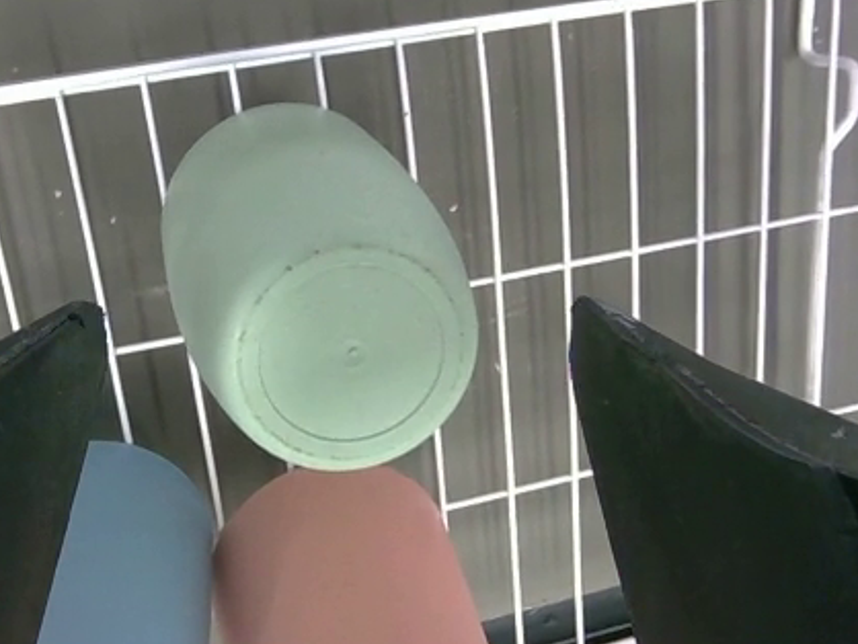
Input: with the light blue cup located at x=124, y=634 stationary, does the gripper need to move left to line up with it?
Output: Yep
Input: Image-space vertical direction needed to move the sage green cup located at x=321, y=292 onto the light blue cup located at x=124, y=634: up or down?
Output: Down
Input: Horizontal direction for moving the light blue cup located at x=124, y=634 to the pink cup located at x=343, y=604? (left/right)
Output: Right
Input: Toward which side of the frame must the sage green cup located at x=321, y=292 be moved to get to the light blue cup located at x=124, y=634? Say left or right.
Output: Left
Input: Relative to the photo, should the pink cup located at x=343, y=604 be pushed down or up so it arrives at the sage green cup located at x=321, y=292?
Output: Up
